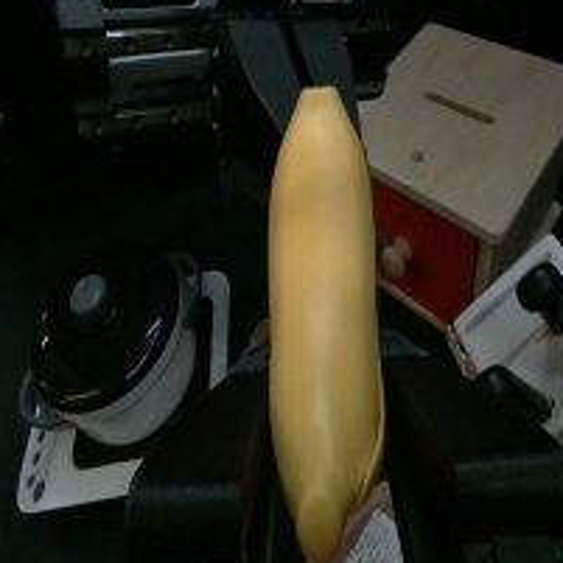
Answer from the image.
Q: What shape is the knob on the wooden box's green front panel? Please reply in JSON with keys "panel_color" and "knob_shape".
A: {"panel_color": "red, not green", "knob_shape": "rounded"}
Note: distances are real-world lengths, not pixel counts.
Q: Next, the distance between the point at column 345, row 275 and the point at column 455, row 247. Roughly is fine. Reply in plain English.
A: Somewhere around 9 inches.
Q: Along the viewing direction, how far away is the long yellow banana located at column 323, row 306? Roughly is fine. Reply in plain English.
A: Depth: 4 inches.
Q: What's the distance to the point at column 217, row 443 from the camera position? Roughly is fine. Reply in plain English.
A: 3 inches.
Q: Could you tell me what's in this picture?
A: A yellow banana, probably a toy, is held up close between dark gripper jaws, with a lidded pot on a white-framed stand to the left and a wooden box with a red front to the right.
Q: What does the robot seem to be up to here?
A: Gripping and moving an object
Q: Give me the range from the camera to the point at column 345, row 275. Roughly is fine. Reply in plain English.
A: 4 inches from the camera.
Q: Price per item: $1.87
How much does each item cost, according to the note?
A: Each item costs $1.87.
